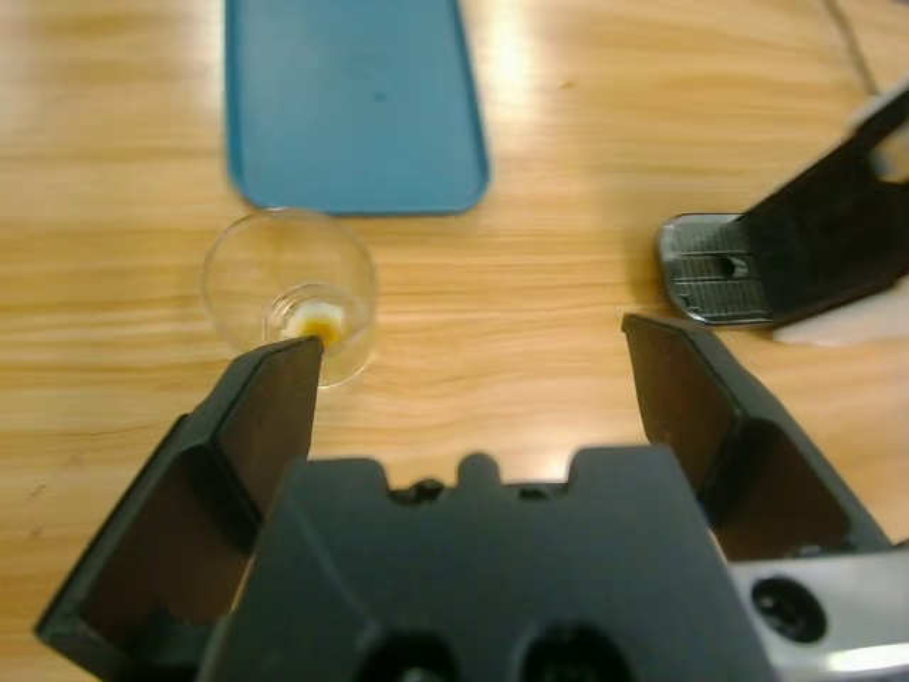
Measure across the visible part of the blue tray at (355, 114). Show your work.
Actual size ≈ 17.0 cm
Edge pixels: (226, 107), (477, 107)
Size in pixels = 477 − 226 = 251 px
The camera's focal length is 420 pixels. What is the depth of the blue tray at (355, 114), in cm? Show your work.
Distance from the camera = focal length × actual size / size in pixels = 420 × 17.0 / 251 = 28.4 cm
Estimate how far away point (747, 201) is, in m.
0.350
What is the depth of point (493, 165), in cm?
30.9
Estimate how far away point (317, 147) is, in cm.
28.4
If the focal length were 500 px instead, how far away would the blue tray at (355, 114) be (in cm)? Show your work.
Distance from the camera = focal length × actual size / size in pixels = 500 × 17.0 / 251 = 33.9 cm
